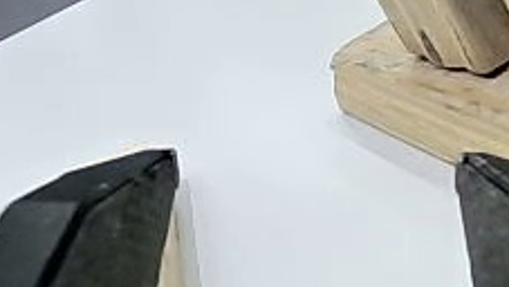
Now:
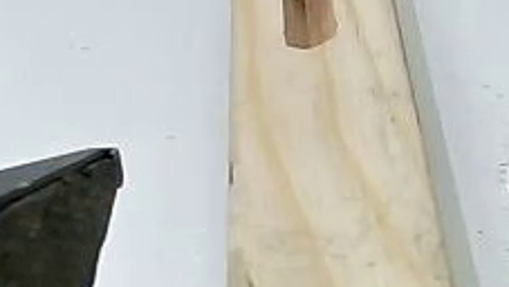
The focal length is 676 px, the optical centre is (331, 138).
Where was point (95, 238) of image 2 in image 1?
on the gripper
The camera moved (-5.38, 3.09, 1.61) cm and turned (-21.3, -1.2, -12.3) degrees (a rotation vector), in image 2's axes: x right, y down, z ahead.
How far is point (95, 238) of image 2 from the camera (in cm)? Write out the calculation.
Match in image 1: it moves with the camera, so can't triangulate
Depth by eye ≈ 9.2 cm
